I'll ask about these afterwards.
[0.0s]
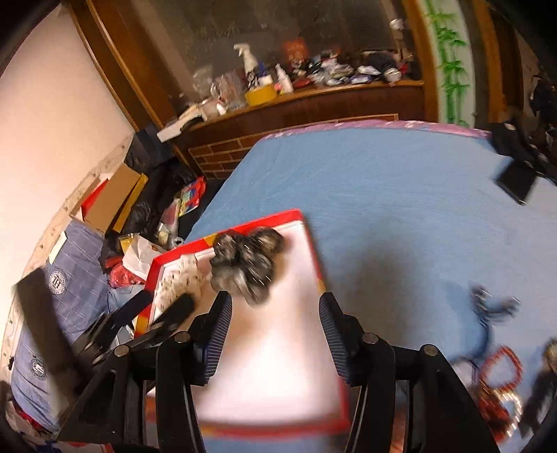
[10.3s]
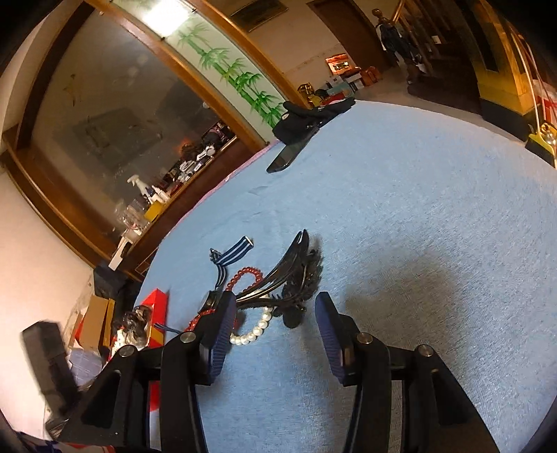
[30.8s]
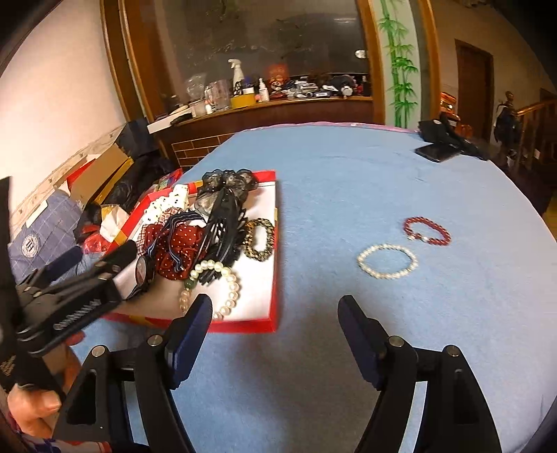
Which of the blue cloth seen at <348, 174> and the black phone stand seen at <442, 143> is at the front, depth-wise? The blue cloth.
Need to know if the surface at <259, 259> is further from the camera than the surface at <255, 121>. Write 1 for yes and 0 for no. 0
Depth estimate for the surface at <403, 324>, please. Around 16 cm.
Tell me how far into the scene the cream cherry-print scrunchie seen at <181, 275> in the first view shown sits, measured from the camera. Around 28 cm.
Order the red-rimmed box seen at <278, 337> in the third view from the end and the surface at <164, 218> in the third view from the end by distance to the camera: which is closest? The red-rimmed box seen at <278, 337> in the third view from the end.
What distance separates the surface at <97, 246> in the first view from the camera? Around 87 cm.
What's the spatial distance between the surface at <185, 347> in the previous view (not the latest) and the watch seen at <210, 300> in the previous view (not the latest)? Around 22 cm.
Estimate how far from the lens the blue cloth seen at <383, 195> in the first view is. Around 29 cm.
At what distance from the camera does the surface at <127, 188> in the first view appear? Around 81 cm.
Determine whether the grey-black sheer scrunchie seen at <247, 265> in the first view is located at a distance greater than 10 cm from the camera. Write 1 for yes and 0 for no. 1
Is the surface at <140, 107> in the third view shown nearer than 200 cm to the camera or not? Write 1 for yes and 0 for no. 1
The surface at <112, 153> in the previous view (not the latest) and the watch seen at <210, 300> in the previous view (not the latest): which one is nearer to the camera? The watch seen at <210, 300> in the previous view (not the latest).
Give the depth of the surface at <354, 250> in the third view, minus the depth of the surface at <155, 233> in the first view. -66 cm.
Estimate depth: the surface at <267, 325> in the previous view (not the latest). Around 20 cm.
